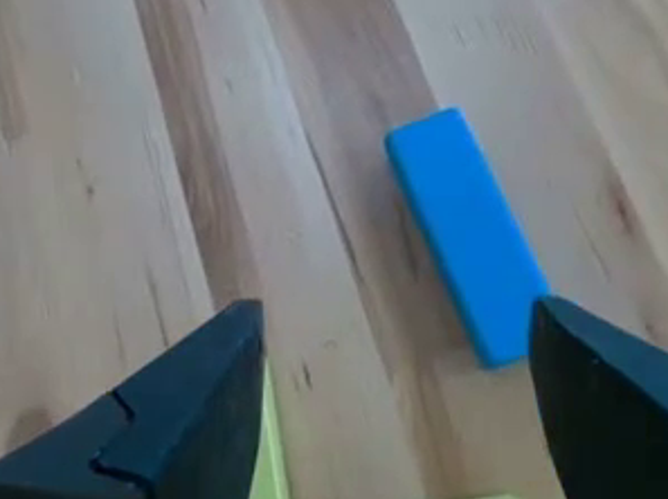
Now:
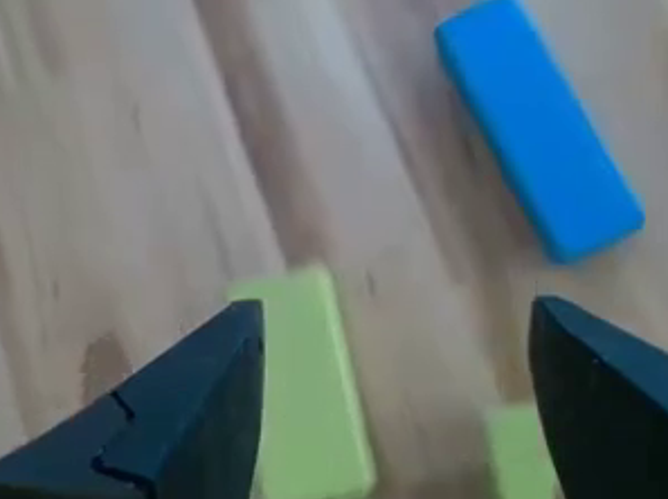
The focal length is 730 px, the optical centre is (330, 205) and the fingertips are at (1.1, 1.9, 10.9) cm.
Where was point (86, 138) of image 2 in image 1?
[37, 207]
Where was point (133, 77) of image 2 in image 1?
[90, 151]
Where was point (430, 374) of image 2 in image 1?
[358, 470]
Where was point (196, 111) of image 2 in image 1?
[150, 191]
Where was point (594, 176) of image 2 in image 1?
[525, 288]
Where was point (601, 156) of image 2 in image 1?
[531, 268]
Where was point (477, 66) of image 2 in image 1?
[422, 169]
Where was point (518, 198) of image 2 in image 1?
[453, 303]
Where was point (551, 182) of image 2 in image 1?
[484, 291]
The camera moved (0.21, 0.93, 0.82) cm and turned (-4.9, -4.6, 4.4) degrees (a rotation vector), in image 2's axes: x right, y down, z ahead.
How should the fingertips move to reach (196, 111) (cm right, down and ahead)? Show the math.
In image 1: (150, 191)
Lens distortion: small
Without the rotation = (150, 191) rotated by (4.9, 4.6, -4.4) degrees = (207, 141)
Shift in y = 141 - 111 = 30 px
Pixels from centre = 141 - 205 = -64 px
Depth = (focal length * move down - pixels from centre * move ahead) / shift = (730 * 0.93 - (-64) * 0.82) / 30 = (678.9 - (-52.48)) / 30 = 731.38 / 30 = 24.4 cm
Right of the camera = (x - centre x) * depth / focal length = (196 - 330) * 24.4 / 730 = -4.5 cm
Down from the camera = (y - centre y) * depth / focal length = (111 - 205) * 24.4 / 730 = -3.1 cm
From the fingertips = (right, down, depth) - fingertips = (-4.5, -3.1, 24.4) - (1.1, 1.9, 10.9) = (-5.6, -5.0, 13.5) cm
Between the fingers? no
